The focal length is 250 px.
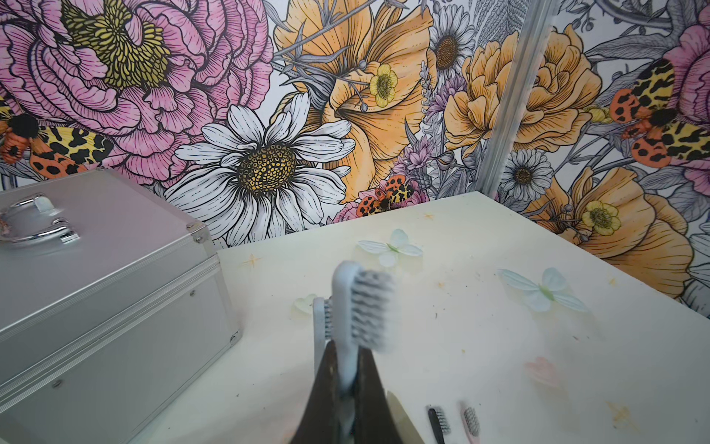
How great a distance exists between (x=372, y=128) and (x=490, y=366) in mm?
399

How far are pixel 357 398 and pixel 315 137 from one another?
425mm

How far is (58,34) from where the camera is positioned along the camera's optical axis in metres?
0.280

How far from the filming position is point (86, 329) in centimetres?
17.7

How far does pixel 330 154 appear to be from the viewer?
478 mm

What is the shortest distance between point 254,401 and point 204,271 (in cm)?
13.9

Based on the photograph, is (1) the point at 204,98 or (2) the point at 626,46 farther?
(2) the point at 626,46

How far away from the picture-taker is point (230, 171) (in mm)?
418

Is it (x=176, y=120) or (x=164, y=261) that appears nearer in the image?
(x=164, y=261)

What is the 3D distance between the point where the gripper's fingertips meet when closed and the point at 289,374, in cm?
23.1

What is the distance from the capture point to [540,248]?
47.3 centimetres

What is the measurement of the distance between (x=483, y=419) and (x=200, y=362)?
300mm

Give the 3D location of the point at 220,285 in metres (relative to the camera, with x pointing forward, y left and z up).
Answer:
(0.262, 0.133, -0.069)

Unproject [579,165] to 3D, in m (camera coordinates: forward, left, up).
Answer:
(0.505, -0.471, 0.095)

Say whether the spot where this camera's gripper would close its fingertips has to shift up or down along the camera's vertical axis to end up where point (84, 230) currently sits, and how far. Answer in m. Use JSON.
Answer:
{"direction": "up", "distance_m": 0.037}

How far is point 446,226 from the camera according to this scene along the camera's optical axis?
529mm

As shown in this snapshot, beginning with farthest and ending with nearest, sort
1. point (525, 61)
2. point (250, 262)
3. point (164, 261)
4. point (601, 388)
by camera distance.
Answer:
point (525, 61) > point (250, 262) > point (601, 388) > point (164, 261)

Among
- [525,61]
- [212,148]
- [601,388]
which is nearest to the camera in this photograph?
[601,388]

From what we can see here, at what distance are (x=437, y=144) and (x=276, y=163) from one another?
0.366m

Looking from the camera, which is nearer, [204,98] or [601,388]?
[601,388]

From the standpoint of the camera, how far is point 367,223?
53.6cm

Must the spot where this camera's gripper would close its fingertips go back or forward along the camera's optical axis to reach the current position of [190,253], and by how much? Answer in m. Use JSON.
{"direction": "forward", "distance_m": 0.131}

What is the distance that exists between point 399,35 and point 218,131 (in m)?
0.339

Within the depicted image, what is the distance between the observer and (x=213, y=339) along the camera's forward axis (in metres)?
0.277

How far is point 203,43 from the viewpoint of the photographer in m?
0.333

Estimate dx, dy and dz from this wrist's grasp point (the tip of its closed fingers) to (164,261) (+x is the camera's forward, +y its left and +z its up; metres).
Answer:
(0.114, 0.154, 0.014)

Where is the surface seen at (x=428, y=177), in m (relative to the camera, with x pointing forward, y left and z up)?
(0.614, -0.200, 0.086)
